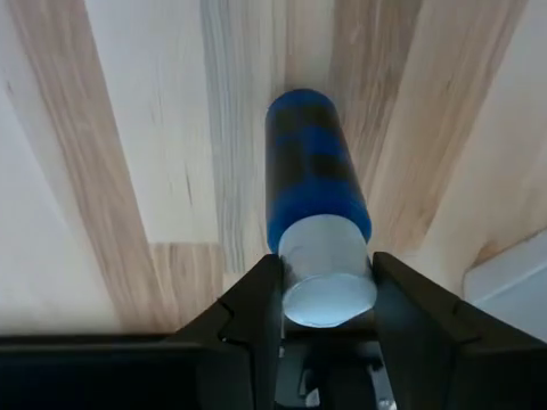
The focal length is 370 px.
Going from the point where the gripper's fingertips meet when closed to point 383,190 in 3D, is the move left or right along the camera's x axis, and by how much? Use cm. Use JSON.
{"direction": "right", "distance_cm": 4.6}

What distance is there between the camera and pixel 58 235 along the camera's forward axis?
227mm

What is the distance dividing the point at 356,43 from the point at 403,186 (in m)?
0.087

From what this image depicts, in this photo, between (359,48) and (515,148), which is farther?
(515,148)

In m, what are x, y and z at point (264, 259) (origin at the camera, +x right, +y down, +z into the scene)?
(-0.002, 0.015, 0.100)

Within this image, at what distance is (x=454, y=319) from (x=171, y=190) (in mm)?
170

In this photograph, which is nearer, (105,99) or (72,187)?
(105,99)

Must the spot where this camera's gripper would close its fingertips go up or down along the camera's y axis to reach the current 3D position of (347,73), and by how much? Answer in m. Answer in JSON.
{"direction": "up", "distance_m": 0.079}

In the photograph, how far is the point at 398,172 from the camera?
200 mm

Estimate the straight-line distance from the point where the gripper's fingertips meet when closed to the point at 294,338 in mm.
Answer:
191

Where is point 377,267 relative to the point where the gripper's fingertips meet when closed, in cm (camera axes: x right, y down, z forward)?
(1.0, -0.4, -1.5)

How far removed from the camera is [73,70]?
16.3 centimetres

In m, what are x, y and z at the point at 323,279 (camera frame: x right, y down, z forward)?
(0.012, 0.018, 0.090)

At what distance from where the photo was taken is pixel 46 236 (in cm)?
22.7

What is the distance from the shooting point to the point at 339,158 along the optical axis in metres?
0.126

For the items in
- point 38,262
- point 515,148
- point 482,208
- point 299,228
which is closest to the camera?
point 299,228

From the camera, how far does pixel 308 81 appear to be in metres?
0.166

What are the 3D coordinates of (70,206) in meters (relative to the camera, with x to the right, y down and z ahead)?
(-0.113, 0.001, 0.212)

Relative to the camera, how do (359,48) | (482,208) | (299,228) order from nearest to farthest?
1. (299,228)
2. (359,48)
3. (482,208)

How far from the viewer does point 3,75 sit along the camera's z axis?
16.4 centimetres

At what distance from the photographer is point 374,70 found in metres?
0.163

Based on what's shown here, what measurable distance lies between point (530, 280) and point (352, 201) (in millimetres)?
181

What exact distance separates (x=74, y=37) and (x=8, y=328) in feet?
0.798

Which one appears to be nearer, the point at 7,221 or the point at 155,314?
the point at 7,221

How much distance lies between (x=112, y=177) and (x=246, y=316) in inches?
6.24

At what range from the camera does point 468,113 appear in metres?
0.177

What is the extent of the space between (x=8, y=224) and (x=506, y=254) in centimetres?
31.3
